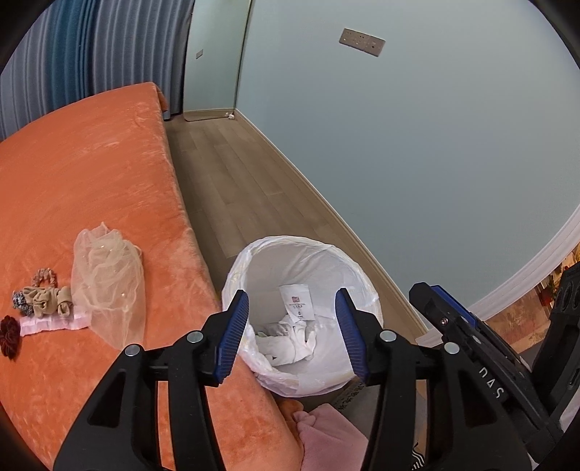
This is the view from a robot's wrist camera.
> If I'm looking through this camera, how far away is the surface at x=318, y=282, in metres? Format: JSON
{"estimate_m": 0.456}
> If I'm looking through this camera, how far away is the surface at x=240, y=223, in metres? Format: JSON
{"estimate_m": 1.055}
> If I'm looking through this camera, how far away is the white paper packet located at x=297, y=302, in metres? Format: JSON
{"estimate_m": 0.494}
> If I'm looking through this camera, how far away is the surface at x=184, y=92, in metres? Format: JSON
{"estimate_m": 1.445}
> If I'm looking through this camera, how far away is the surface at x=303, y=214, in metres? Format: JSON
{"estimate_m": 1.215}
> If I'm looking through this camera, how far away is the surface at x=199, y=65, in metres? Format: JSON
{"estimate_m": 1.338}
